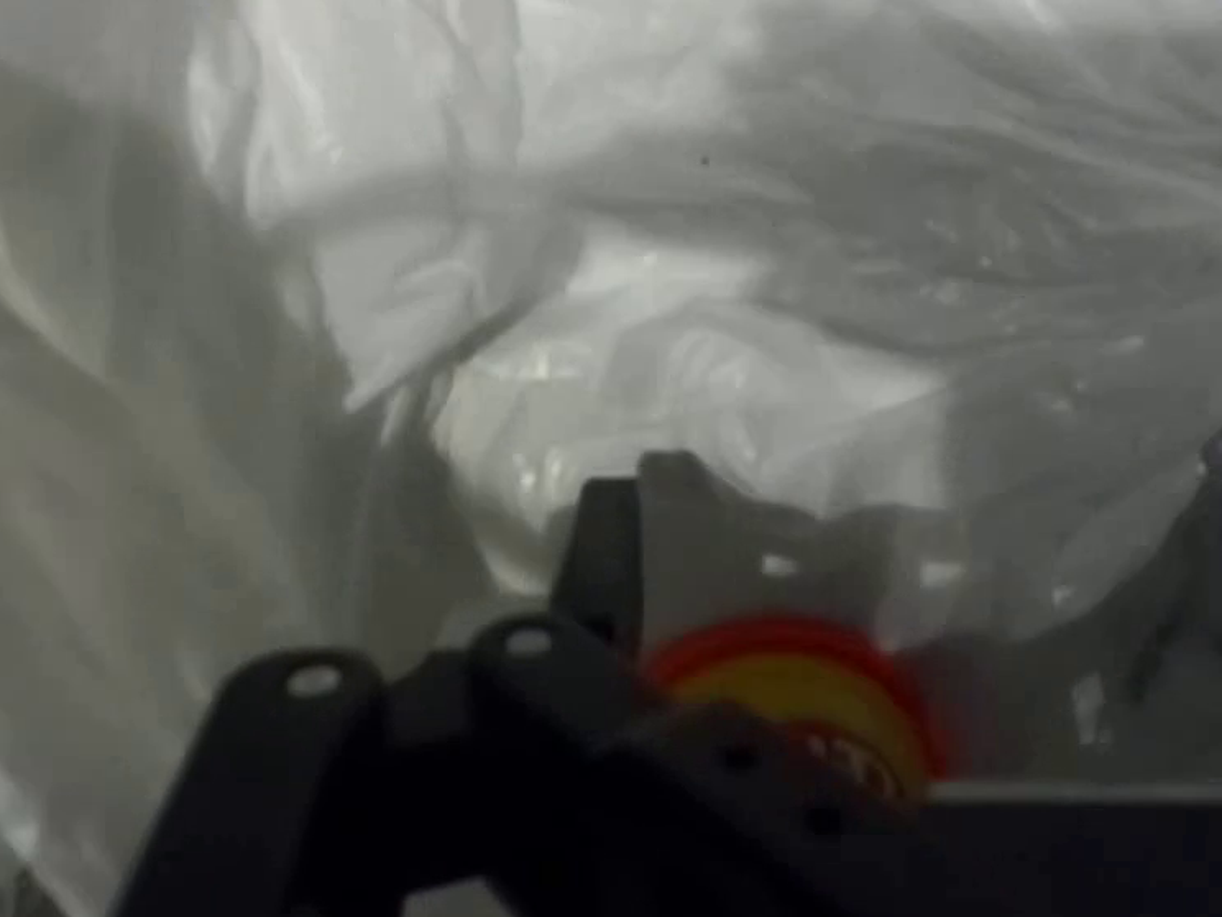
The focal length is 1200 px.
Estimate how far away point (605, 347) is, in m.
0.169
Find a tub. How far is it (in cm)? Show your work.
Position in the image: (802, 692)
Edges: (687, 631), (938, 742)
Span in the image = √((938 − 687)² + (742 − 631)²) = 274 px
Real span ≈ 4.1 cm
Depth = focal length × real span ÷ span in the image = 1200 × 4.1 ÷ 274 = 18.0 cm
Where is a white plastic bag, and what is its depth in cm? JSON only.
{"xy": [736, 235], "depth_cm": 16.4}
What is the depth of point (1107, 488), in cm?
17.5
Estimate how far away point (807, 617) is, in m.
0.179
